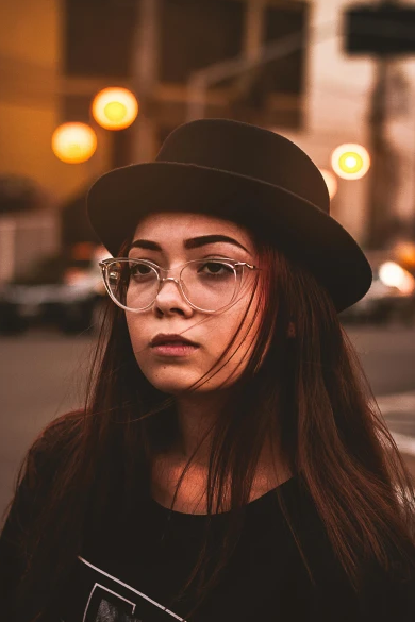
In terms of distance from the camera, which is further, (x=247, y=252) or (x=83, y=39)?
(x=83, y=39)

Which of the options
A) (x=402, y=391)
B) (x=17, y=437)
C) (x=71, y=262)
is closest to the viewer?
(x=17, y=437)

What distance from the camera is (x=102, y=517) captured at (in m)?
1.89

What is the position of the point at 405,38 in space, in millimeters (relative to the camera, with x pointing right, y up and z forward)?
(4435, 6087, 26998)

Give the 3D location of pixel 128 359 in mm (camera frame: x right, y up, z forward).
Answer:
(-135, -83, 2038)

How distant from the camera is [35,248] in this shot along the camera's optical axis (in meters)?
31.9

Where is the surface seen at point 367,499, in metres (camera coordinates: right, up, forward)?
(0.24, -0.28, 1.81)

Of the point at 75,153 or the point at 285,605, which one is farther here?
the point at 75,153

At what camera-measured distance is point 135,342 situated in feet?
6.00

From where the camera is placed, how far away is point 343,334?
6.35 ft

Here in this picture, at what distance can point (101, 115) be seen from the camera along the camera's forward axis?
49.5ft

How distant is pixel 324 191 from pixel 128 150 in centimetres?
3751

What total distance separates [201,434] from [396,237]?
47.2 metres

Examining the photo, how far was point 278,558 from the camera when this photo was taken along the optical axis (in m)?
1.73

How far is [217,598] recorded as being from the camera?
5.69ft

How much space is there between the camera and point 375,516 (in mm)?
1779

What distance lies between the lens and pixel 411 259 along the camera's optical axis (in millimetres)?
32359

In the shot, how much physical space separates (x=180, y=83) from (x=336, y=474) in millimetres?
40263

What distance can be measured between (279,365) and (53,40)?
36552 mm

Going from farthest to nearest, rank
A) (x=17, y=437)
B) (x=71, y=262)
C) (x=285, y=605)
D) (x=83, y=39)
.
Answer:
(x=83, y=39) > (x=71, y=262) > (x=17, y=437) > (x=285, y=605)

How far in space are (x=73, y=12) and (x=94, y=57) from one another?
5.06ft

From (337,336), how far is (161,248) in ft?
1.06

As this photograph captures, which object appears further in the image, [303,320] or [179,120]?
[179,120]
